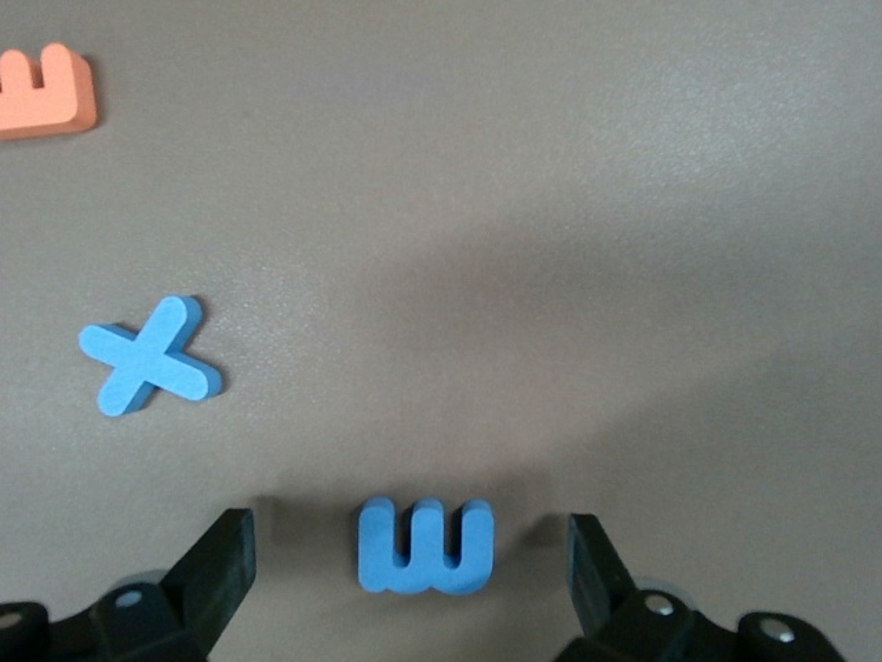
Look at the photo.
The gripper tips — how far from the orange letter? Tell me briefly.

Estimated at 16.0 cm.

